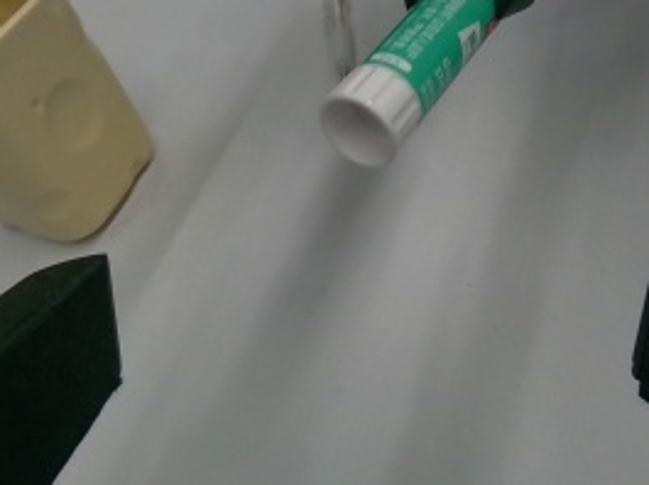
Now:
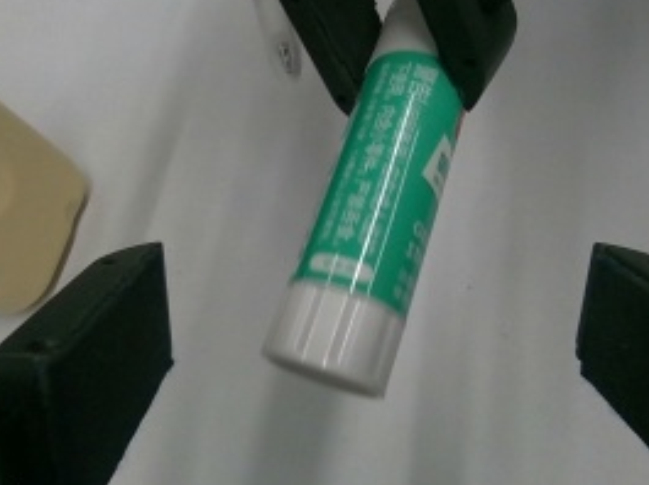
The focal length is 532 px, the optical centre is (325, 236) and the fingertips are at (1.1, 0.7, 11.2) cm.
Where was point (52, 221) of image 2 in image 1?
[120, 170]
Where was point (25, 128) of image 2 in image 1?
[118, 87]
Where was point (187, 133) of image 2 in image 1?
[248, 125]
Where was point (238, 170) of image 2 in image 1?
[286, 161]
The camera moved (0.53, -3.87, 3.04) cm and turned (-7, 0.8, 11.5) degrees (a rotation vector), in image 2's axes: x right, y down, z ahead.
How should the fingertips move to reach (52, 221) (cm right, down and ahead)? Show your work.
In image 1: (120, 170)
Lens distortion: small
With the camera's turn undone = (120, 170) rotated by (7, -0.8, -11.5) degrees = (92, 147)
Disparity in y = 147 − 221 = -74 px
Pixels from centre = 147 − 236 = -89 px
Depth = (focal length × move down − pixels from centre × move ahead) ÷ disparity = (532 × (-3.87) − (-89) × 3.04) ÷ (-74) = (-2058.84 − (-270.56)) ÷ (-74) = -1788.28 ÷ (-74) = 24.2 cm
Right of the camera = (x − centre x) × depth ÷ focal length = (52 − 325) × 24.2 ÷ 532 = -12.4 cm
Down from the camera = (y − centre y) × depth ÷ focal length = (221 − 236) × 24.2 ÷ 532 = -0.7 cm
From the fingertips = (right, down, depth) − fingertips = (-12.4, -0.7, 24.2) − (1.1, 0.7, 11.2) = (-13.5, -1.4, 13.0) cm
If I closed now, would that point be between the fingertips? no
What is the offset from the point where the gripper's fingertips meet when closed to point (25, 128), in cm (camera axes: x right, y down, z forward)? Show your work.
In image 1: (118, 87)
Lens distortion: small
With the camera's turn undone = (118, 87) rotated by (7, -0.8, -11.5) degrees = (68, 61)
Disparity in y = 61 − 128 = -67 px
Pixels from centre = 61 − 236 = -175 px
Depth = (focal length × move down − pixels from centre × move ahead) ÷ disparity = (532 × (-3.87) − (-175) × 3.04) ÷ (-67) = (-2058.84 − (-532)) ÷ (-67) = -1526.84 ÷ (-67) = 22.8 cm
Right of the camera ≈ -13.0 cm
Down from the camera ≈ -4.7 cm
From the fingertips = (right, down, depth) − fingertips = (-13.0, -4.7, 22.8) − (1.1, 0.7, 11.2) = (-14.1, -5.4, 11.6) cm
If I closed now, would that point be between the fingertips? no
